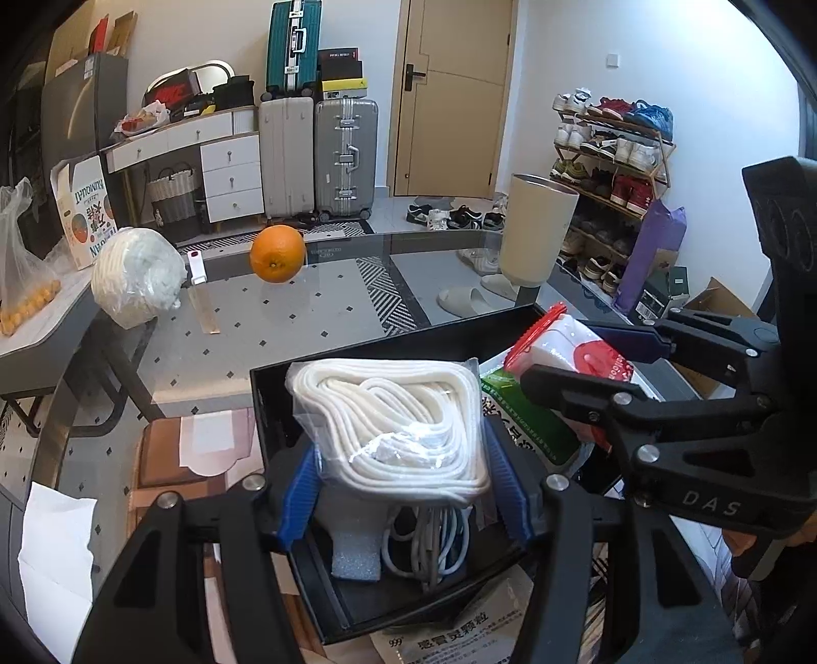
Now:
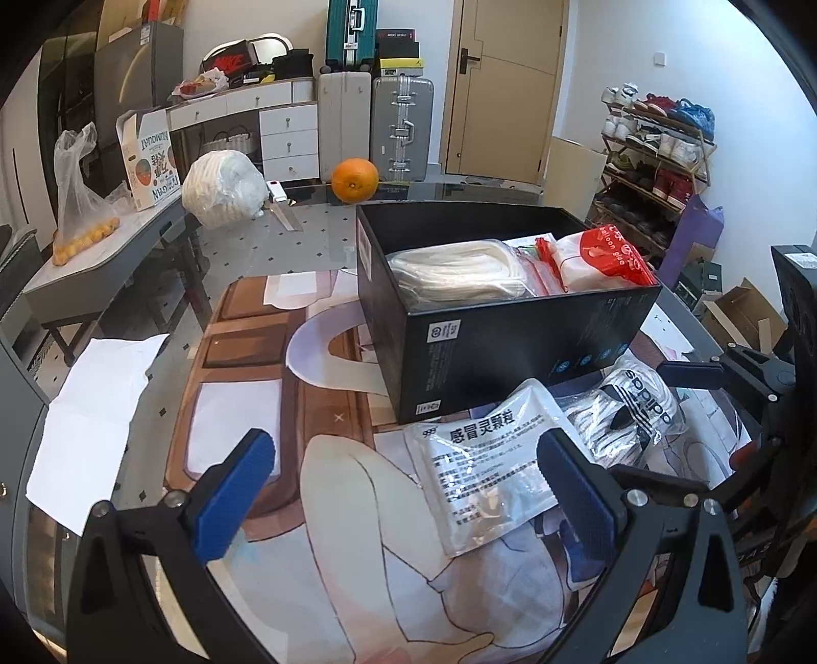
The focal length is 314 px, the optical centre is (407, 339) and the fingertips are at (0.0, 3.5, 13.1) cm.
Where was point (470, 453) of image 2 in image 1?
[441, 654]
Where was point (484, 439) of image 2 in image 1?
[455, 642]
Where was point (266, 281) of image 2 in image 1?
[180, 426]
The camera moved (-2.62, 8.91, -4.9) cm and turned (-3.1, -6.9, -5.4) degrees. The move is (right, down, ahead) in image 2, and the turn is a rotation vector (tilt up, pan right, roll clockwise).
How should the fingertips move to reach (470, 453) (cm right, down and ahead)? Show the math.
In image 1: (441, 654)
Lens distortion: too large to triangulate
Depth by eye ≈ 14.0 cm
Right of the camera ≈ 3.0 cm
Down from the camera ≈ 5.4 cm
Offset = (right, down, depth) - fingertips = (3.0, 5.4, 14.0) - (0.0, 3.5, 13.1) = (3.0, 1.9, 0.9) cm
Between the fingers? no
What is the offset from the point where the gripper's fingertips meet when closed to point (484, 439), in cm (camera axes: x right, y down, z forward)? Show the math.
In image 1: (455, 642)
Lens distortion: too large to triangulate
Depth by eye ≈ 14.3 cm
Right of the camera ≈ 3.7 cm
Down from the camera ≈ 4.8 cm
Offset = (right, down, depth) - fingertips = (3.7, 4.8, 14.3) - (0.0, 3.5, 13.1) = (3.7, 1.3, 1.2) cm
Between the fingers? maybe
